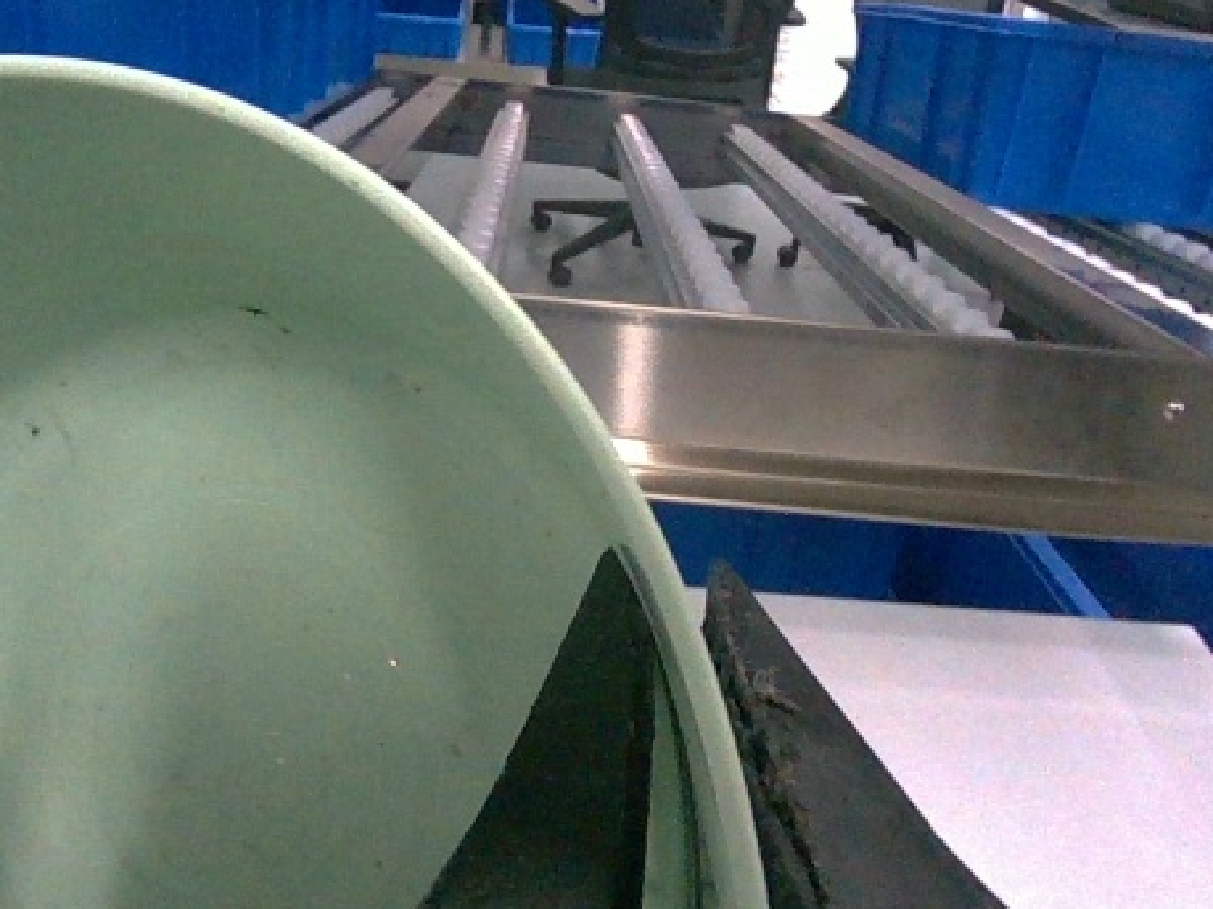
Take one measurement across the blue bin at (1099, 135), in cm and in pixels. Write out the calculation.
True span ≈ 18.2 cm
Edge pixels: (1091, 214), (1111, 30)
Span in the image = √((1111 − 1091)² + (214 − 30)²) = 185 px
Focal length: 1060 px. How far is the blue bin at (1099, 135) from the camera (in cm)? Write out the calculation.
Distance = focal length × true span ÷ span in the image = 1060 × 18.2 ÷ 185 = 104.3 cm
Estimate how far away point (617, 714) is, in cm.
7.6
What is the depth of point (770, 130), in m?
1.47
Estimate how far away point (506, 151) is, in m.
1.06
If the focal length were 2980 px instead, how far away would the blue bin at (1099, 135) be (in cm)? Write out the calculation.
Distance = focal length × true span ÷ span in the image = 2980 × 18.2 ÷ 185 = 293.2 cm
